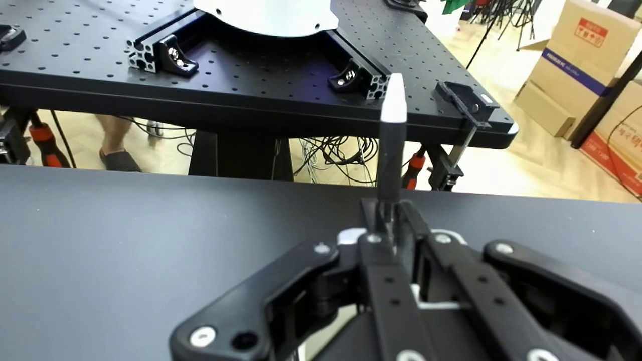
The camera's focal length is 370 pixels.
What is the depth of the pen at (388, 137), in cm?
15.7
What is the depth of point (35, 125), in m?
0.435
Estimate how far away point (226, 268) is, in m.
0.304
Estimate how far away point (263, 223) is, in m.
0.347
